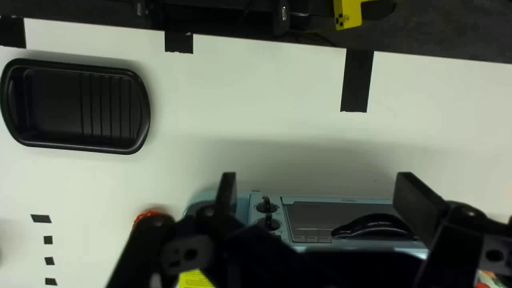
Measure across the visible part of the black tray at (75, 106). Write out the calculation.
Actual size: about 15.1 cm
Edges: (70, 149), (77, 64)
Size in pixels = sqrt((77 - 70)^2 + (149 - 64)^2) = 85 px
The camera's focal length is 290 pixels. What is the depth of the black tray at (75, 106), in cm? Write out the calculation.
Distance from the camera = focal length * actual size / size in pixels = 290 * 15.1 / 85 = 51.5 cm
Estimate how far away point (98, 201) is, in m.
0.587
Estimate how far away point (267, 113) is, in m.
0.545
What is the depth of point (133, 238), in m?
0.099
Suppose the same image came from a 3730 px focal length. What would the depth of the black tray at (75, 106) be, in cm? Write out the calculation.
Distance from the camera = focal length * actual size / size in pixels = 3730 * 15.1 / 85 = 662.6 cm
